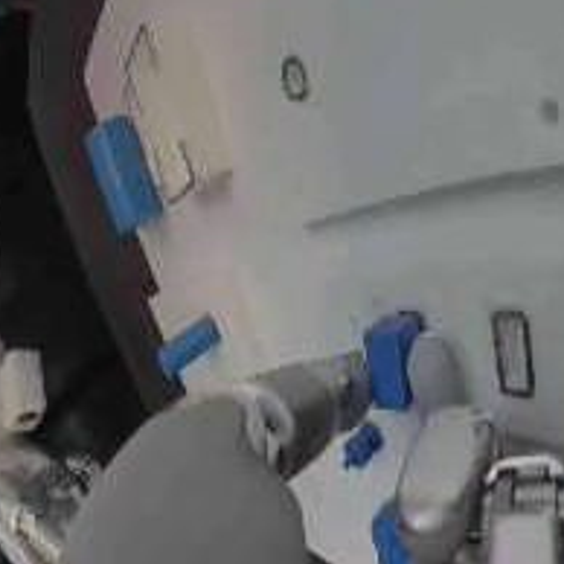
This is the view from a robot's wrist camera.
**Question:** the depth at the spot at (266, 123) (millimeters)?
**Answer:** It's about 159 millimeters away.

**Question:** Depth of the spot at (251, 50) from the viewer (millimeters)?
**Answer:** Approximately 152 millimeters.

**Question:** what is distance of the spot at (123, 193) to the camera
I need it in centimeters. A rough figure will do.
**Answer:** About 25 centimeters.

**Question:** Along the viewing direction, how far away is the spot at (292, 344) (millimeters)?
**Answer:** The camera is 200 millimeters from the spot at (292, 344).

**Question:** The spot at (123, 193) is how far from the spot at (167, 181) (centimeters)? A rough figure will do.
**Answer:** Straight line: 6 centimeters.

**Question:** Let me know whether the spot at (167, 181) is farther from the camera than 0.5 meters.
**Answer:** No

